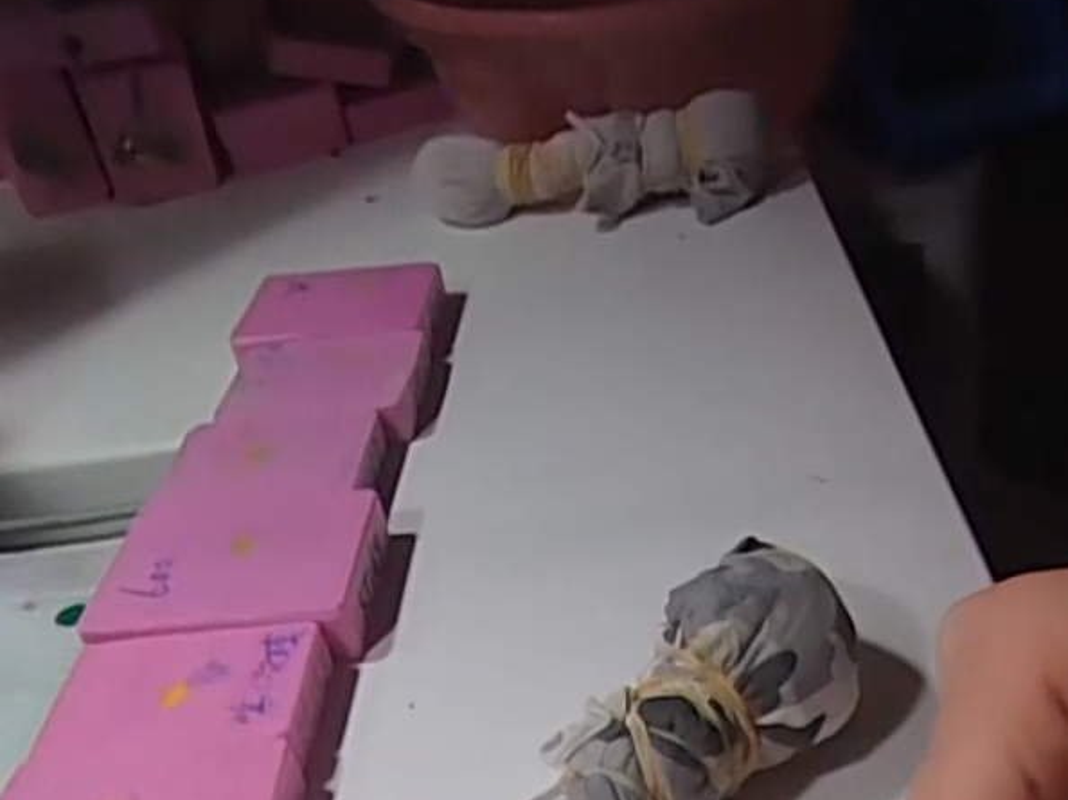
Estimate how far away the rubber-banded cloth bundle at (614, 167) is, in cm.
55.5
